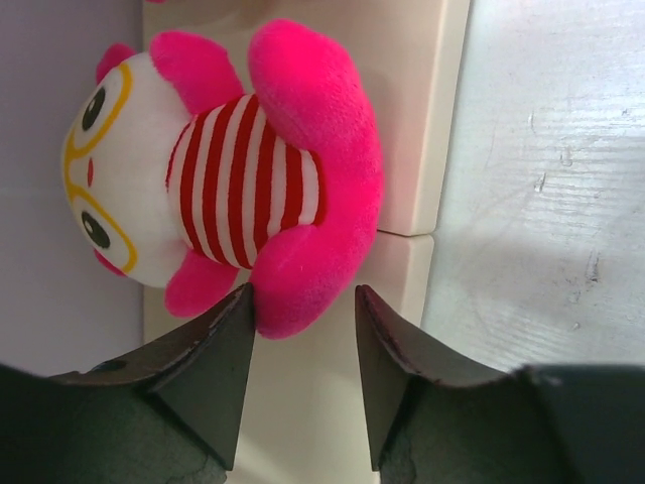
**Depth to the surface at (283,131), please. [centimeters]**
Roughly 13.3 cm.

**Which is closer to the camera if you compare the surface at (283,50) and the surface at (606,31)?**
The surface at (283,50), I think.

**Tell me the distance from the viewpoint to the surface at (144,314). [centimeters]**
Around 34.4 cm.

